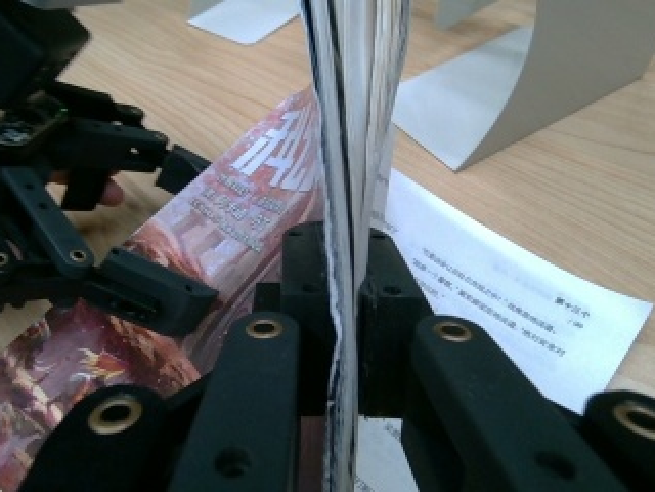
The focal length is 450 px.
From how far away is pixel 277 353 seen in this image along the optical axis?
0.068 meters

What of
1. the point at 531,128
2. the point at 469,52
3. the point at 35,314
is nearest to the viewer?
the point at 35,314

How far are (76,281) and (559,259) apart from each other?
19.2 centimetres

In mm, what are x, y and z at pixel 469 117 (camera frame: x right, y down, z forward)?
(81, -73, 261)

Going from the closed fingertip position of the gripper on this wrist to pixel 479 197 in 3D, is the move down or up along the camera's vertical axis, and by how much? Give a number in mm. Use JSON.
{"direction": "up", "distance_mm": 32}

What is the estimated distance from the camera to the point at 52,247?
0.135 meters

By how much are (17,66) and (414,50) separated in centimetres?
24.7

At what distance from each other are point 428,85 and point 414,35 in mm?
61

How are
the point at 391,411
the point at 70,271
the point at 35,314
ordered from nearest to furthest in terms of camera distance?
the point at 391,411 < the point at 70,271 < the point at 35,314

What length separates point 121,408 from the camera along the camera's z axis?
0.195 feet

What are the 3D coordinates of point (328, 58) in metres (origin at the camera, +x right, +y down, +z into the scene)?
(0.000, -0.029, 0.068)

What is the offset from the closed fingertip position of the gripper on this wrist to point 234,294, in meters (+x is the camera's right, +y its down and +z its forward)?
(-0.036, 0.009, 0.051)

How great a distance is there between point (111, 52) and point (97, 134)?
0.766 ft

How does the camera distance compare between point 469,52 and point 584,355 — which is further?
point 469,52

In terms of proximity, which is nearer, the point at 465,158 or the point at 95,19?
the point at 465,158

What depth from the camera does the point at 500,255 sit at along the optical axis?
0.666 feet

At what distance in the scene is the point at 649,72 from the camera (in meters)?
0.271

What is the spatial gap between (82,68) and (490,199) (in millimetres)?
341

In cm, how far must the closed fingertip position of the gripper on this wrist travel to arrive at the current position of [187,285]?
6.0

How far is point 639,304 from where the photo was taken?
0.183m

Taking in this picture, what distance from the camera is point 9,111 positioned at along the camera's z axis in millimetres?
155

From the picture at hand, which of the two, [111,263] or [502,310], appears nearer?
[111,263]

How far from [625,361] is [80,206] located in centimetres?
24.6

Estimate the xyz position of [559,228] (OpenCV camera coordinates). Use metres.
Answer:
(0.105, -0.008, 0.209)

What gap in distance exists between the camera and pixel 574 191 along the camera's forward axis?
0.221m

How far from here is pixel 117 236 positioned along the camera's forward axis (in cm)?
23.6

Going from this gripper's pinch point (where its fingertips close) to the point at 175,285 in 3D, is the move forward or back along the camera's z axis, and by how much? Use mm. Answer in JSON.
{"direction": "forward", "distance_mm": 33}
